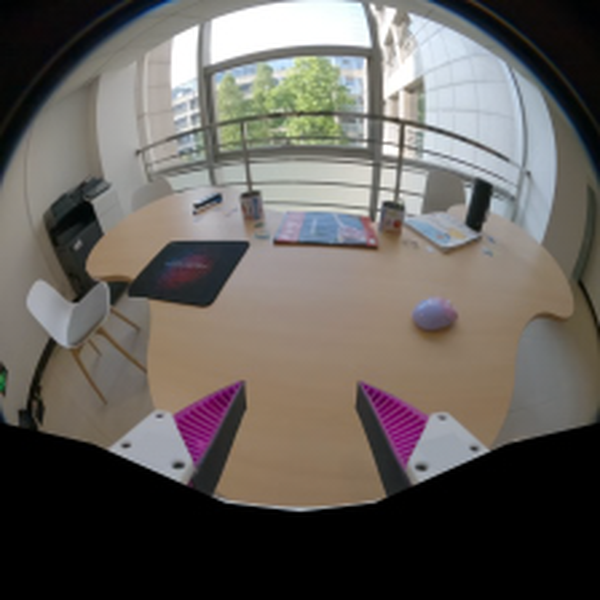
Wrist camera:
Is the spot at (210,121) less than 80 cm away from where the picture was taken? nope
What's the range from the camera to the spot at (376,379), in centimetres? 33.4
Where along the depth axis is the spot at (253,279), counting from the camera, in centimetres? 51.6
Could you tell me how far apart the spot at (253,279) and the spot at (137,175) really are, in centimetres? 259.6
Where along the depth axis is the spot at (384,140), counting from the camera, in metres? 1.492
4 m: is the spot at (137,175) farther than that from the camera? nope
